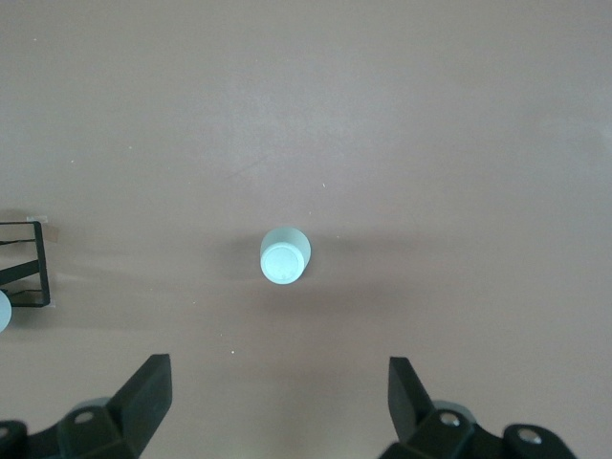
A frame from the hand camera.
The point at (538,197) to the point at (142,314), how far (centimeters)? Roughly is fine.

63 centimetres

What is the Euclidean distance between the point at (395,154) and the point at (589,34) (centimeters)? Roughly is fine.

31 centimetres

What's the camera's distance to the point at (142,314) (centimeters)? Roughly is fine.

57 centimetres

